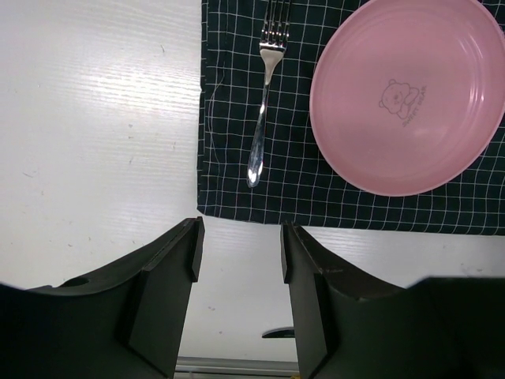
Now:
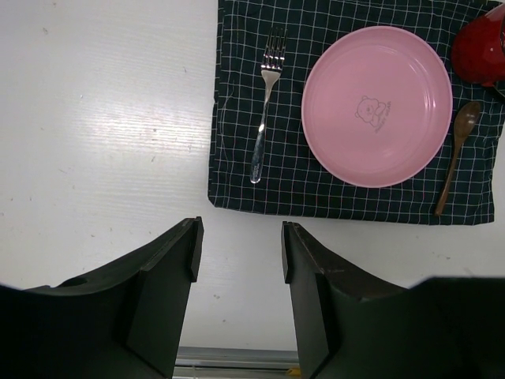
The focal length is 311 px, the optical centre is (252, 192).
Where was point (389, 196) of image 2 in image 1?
[416, 204]
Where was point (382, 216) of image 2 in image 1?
[406, 227]
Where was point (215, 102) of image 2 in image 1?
[202, 90]
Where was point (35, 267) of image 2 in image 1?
[12, 277]
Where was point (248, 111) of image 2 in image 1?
[243, 102]
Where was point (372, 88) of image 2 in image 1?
[403, 69]
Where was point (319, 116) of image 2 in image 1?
[333, 107]
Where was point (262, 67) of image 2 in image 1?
[260, 45]
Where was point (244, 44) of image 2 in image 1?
[236, 14]
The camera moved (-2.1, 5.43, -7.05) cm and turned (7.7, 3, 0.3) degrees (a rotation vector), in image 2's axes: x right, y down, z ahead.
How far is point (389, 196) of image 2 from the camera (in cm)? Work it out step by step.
Match in image 1: (416, 204)
Lens distortion: small
Without the rotation = (416, 204) rotated by (-7.7, -3, -0.3) degrees = (398, 245)
Shift in y = 245 - 196 = 49 px
Pixels from centre = 245 - 192 = 53 px
Depth = (focal length * move down - pixels from centre * move ahead) / shift = (311 * 5.43 - 53 * (-7.05)) / 49 = (1688.73 - (-373.65)) / 49 = 2062.38 / 49 = 42.1 cm
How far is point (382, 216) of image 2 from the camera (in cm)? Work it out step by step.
Match in image 1: (406, 227)
Lens distortion: small
Without the rotation = (406, 227) rotated by (-7.7, -3, -0.3) degrees = (390, 268)
Shift in y = 268 - 216 = 52 px
Pixels from centre = 268 - 192 = 76 px
Depth = (focal length * move down - pixels from centre * move ahead) / shift = (311 * 5.43 - 76 * (-7.05)) / 52 = (1688.73 - (-535.8)) / 52 = 2224.53 / 52 = 42.8 cm
